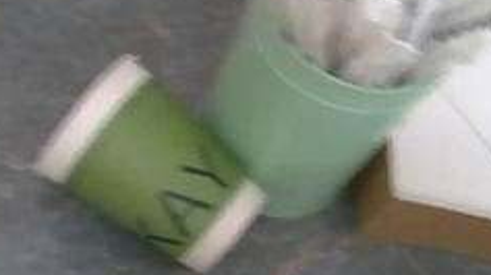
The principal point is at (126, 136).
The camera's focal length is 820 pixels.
Estimate the offset from the camera to the lidless dark green cup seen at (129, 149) in mm, expressed along x right, y down, z forward. (1, 7, 439)
